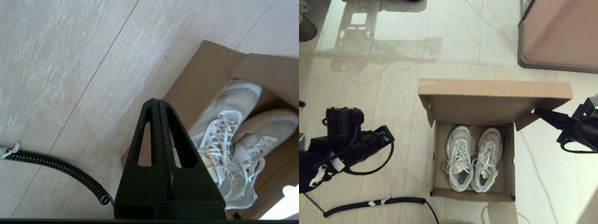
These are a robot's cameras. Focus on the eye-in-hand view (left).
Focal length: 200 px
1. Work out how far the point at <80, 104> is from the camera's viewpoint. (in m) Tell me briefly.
It's about 0.359m away.
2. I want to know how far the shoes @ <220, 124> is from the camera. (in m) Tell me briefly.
About 0.344m from the camera.
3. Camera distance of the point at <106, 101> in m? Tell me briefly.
It's 0.366m away.
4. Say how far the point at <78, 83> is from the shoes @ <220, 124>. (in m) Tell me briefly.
Roughly 0.251m in a straight line.
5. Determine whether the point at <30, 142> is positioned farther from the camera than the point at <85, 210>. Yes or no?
no
